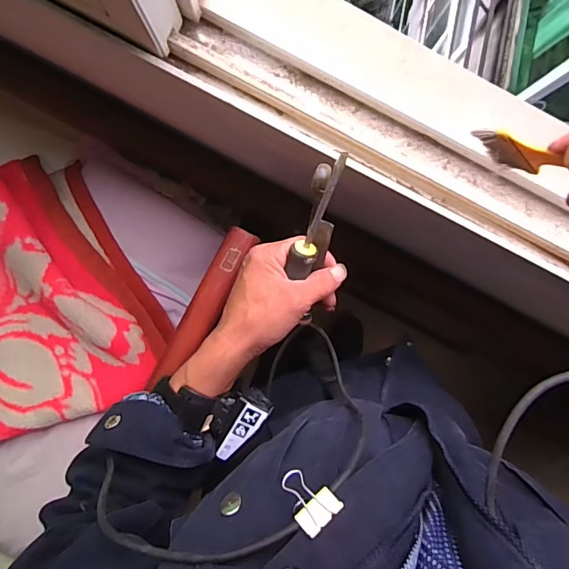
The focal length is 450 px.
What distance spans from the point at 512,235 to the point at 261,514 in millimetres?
333

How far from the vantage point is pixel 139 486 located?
367 mm

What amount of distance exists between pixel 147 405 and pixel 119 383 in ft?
1.185

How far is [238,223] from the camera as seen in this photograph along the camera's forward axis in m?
0.794

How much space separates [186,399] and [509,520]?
0.251m

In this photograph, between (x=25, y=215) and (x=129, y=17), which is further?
(x=25, y=215)

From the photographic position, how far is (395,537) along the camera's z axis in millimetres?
253

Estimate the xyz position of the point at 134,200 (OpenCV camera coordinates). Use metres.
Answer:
(-0.248, -0.140, 0.738)

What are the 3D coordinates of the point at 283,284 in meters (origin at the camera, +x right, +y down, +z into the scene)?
(-0.001, -0.001, 0.390)

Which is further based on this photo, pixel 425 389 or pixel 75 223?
pixel 75 223

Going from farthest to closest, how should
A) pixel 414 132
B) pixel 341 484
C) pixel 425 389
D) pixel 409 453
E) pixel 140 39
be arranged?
pixel 425 389
pixel 414 132
pixel 140 39
pixel 409 453
pixel 341 484

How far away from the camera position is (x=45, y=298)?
2.301 feet

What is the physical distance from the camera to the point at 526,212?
428mm

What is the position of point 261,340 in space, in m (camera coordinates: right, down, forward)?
(-0.020, 0.048, 0.390)

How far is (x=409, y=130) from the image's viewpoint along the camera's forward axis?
16.62 inches

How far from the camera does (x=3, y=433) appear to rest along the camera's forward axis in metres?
0.698

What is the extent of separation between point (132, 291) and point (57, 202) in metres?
0.202

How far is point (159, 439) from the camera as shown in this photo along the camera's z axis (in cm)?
37.7

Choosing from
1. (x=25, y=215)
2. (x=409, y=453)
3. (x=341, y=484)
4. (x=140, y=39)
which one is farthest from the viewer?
(x=25, y=215)

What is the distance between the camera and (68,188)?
752mm

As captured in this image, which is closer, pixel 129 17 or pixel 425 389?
pixel 129 17

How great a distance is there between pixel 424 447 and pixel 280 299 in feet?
0.527

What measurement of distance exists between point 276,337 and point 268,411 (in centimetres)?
7.1
